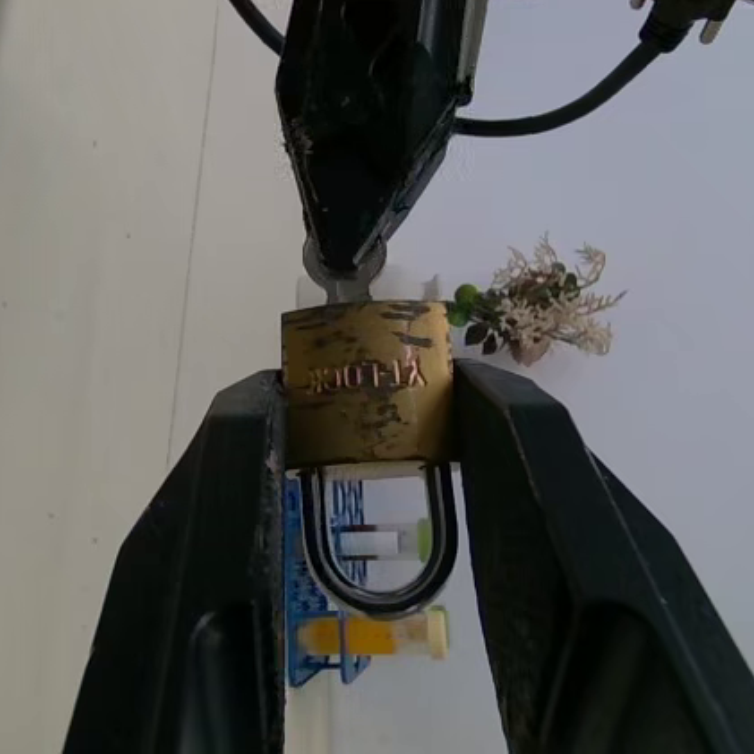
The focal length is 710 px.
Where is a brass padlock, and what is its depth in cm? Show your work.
Pixel: (368, 385)
Opposite edges: (285, 386), (450, 381)
Size in the image = √((450 − 285)² + (386 − 381)²) = 165 px
Physical size ≈ 2.3 cm
Distance = focal length × physical size / size in the image = 710 × 2.3 / 165 = 9.9 cm
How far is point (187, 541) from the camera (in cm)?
6.7
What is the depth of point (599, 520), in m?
0.07
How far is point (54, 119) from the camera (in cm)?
29.1
